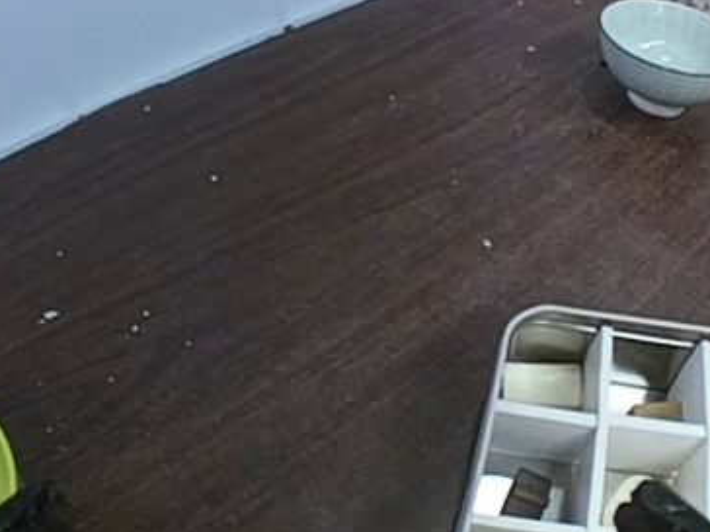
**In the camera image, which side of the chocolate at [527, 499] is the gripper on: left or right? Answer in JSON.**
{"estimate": "left"}

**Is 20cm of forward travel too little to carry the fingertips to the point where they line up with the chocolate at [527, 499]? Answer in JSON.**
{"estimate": false}

